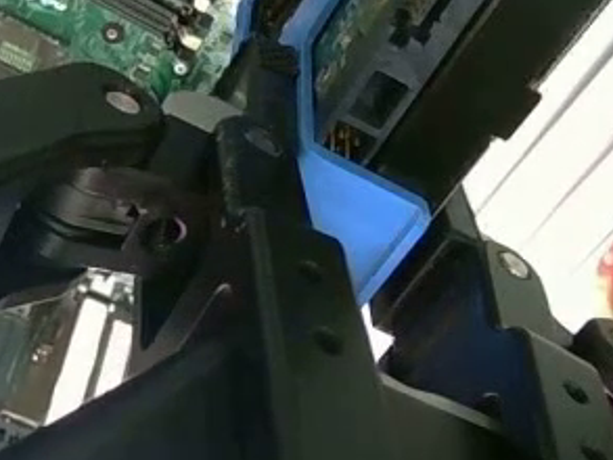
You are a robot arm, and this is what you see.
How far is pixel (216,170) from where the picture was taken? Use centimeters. 11.0 cm.
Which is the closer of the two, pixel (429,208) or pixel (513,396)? Pixel (513,396).
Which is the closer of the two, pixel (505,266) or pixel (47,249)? Pixel (47,249).
